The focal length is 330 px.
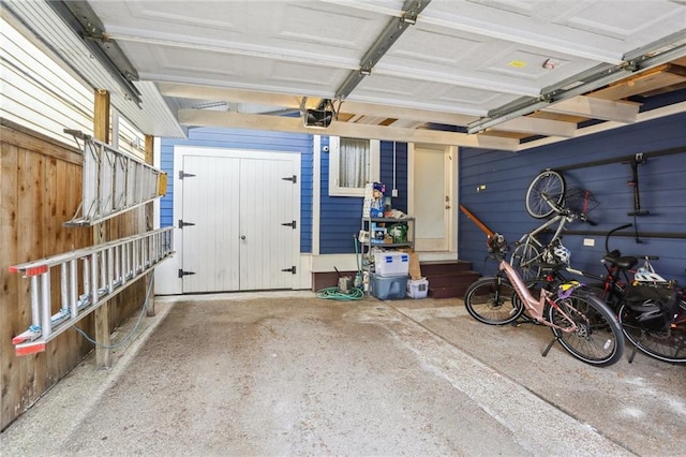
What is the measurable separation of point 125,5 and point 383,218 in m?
4.15

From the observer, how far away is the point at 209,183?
5.14 m

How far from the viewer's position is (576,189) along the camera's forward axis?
4.10 meters

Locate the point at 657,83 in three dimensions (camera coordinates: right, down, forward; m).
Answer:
(2.87, -1.32, 3.02)

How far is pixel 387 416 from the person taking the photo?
203 centimetres

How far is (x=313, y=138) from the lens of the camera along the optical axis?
5469mm

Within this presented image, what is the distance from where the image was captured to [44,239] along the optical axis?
220 centimetres

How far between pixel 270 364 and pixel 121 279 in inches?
51.7

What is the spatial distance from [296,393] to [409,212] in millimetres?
4170

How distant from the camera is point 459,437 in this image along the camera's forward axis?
1850 mm

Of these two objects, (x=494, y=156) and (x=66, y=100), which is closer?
(x=66, y=100)

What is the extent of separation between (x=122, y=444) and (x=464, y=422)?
1914 millimetres

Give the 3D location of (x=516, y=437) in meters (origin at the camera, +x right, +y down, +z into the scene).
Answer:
(0.97, 1.17, 1.85)

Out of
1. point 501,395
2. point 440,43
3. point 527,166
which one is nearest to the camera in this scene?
point 440,43

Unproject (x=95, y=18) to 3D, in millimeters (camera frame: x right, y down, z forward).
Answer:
(-1256, -1065, 1685)

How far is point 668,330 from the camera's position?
9.15ft

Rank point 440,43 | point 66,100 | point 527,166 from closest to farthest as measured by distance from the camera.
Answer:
point 440,43 < point 66,100 < point 527,166

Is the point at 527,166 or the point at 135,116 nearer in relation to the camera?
the point at 135,116

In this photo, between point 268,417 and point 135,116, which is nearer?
point 268,417

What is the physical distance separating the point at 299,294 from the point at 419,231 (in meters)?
2.51

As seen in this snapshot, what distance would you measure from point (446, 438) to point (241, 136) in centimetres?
482

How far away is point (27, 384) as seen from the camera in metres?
2.04

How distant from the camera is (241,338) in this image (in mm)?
3316
